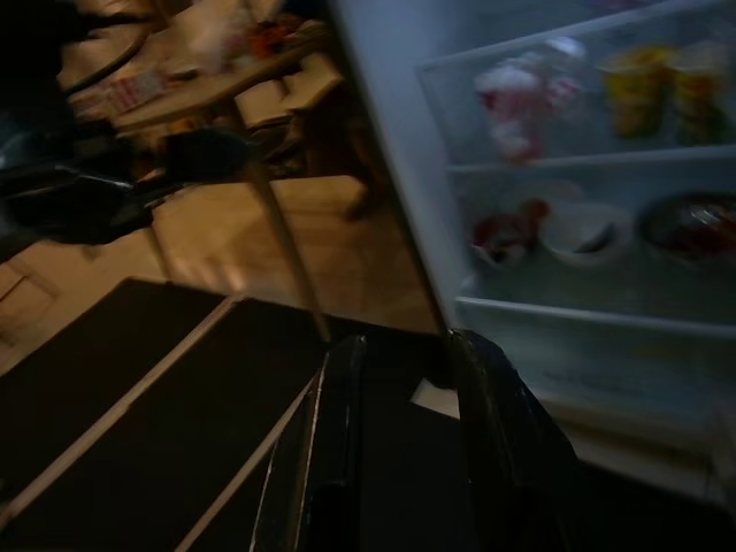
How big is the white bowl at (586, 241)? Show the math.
Actual span ~ 9.8 cm
Endpoints: (586, 202), (586, 267)
Span in the image = 267 - 202 = 65 px
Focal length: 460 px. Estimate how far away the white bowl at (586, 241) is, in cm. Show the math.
Distance = focal length * actual span / span in the image = 460 * 9.8 / 65 = 69.4 cm
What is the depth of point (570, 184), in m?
0.649
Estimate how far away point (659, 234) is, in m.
0.583
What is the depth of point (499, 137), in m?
0.615
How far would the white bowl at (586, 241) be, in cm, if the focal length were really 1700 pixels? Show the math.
Distance = focal length * actual span / span in the image = 1700 * 9.8 / 65 = 256.3 cm
